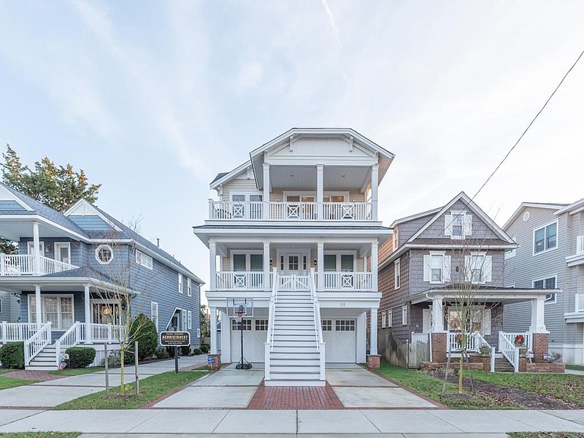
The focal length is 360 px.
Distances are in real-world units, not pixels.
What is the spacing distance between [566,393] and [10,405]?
43.8 ft

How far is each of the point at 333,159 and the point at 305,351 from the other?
7.93m

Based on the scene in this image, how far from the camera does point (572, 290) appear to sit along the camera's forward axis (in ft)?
59.6

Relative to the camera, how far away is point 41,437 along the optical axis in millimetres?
5590

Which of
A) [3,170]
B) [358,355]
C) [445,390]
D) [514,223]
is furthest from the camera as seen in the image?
[3,170]

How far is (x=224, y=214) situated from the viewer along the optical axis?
51.4 feet

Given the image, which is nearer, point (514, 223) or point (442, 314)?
point (442, 314)

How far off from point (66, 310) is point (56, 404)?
1108cm

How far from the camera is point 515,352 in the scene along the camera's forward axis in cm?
1382

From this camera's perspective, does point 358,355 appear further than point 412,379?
Yes

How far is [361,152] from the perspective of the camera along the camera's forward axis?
15.5 m

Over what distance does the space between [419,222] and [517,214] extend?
29.2ft

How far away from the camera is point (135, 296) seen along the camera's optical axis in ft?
60.7

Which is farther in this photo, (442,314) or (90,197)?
(90,197)

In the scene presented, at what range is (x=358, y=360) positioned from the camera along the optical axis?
15812mm

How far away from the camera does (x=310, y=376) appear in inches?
403

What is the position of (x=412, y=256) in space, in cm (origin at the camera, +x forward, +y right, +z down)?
(1720, 576, 180)

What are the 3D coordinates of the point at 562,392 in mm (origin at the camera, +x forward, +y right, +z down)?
(9484, 7147, 4581)

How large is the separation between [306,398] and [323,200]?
1010 centimetres

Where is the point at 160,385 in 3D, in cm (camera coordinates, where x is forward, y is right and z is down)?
(1018, -372, 471)

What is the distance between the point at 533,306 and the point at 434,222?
5284mm

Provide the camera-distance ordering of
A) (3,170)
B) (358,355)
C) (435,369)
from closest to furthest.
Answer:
(435,369)
(358,355)
(3,170)

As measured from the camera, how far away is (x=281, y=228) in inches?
581
